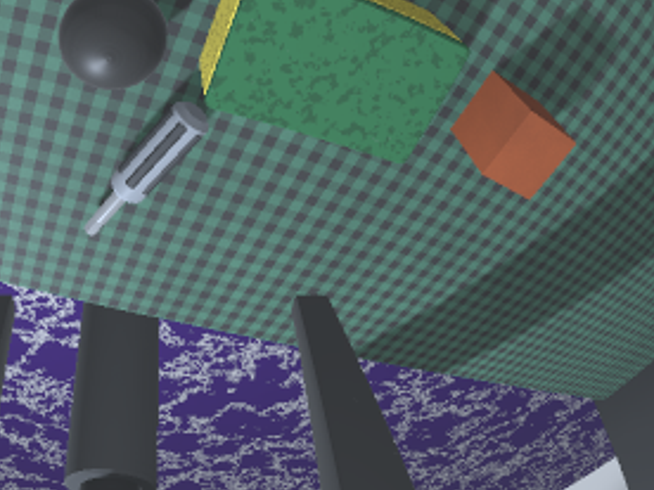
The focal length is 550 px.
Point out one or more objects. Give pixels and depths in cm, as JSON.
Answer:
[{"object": "ball", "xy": [112, 36], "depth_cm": 15.9}, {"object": "screwdriver", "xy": [152, 159], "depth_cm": 21.8}, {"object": "sponge", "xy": [325, 55], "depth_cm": 18.2}]

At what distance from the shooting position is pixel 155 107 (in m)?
0.22

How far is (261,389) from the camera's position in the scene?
202.8cm

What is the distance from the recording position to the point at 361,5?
17.2 cm

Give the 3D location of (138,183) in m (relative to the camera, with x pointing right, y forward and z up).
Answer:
(-0.080, 0.224, 0.027)

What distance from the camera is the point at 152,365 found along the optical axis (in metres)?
0.54

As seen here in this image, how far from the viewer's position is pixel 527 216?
0.32 meters

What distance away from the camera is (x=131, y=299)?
301 millimetres

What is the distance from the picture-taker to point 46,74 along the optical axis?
196 mm

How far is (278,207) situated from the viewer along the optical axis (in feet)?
0.91

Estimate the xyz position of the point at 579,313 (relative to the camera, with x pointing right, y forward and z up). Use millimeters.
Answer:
(210, 420, -52)

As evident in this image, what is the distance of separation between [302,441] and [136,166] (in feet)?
7.85
